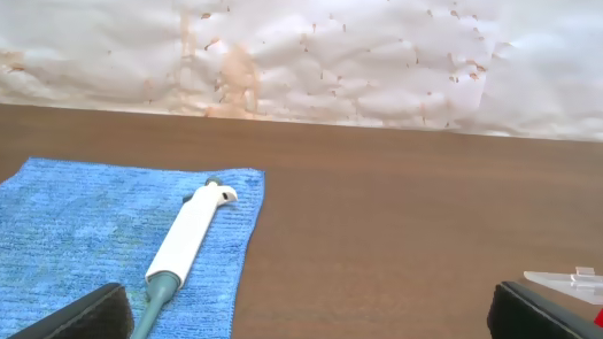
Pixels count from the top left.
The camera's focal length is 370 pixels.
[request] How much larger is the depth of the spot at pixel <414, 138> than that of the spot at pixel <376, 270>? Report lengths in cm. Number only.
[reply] 24.8
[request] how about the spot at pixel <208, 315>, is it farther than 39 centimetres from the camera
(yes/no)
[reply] no
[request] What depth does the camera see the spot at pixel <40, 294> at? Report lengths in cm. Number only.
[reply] 29.1
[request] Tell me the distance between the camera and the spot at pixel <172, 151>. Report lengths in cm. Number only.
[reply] 51.2
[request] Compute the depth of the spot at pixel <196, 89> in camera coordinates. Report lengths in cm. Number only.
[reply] 60.2
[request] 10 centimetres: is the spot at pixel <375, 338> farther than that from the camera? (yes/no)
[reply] yes
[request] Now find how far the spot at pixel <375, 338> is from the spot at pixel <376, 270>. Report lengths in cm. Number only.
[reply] 7.2
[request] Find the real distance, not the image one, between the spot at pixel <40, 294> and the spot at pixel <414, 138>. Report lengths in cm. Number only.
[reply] 50.9
